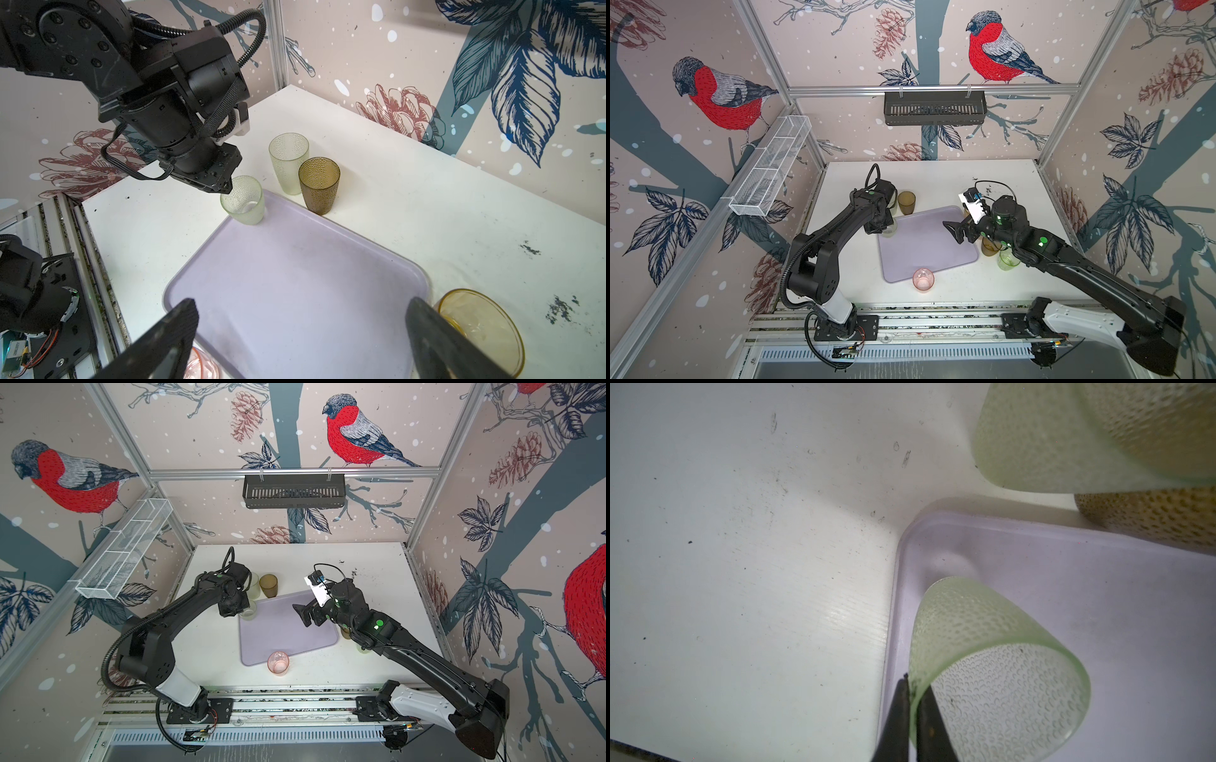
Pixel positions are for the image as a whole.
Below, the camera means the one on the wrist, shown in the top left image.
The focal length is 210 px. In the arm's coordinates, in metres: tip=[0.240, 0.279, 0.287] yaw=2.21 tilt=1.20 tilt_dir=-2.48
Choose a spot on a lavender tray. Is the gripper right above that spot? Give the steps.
Lavender tray: at (295, 279)
Spot straight below the gripper: (313, 364)
Offset right in the image ~ -0.026 m
Offset up in the image ~ 0.109 m
Image right, in the arm's axes = (cos(yaw), sin(yaw)) = (cos(2.21), sin(2.21)) = (-0.597, 0.803)
Image up, in the arm's axes = (-sin(yaw), cos(yaw)) = (-0.803, -0.597)
Move = offset right * image right + offset up * image up = -0.026 * (-0.597, 0.803) + 0.109 * (-0.803, -0.597) = (-0.072, -0.086) m
New position = tip + move = (0.240, 0.279) + (-0.072, -0.086) = (0.168, 0.193) m
Length of the move = sqrt((-0.072)**2 + (-0.086)**2) = 0.112 m
Lined up (within 0.02 m)? 0.112 >= 0.02, so no
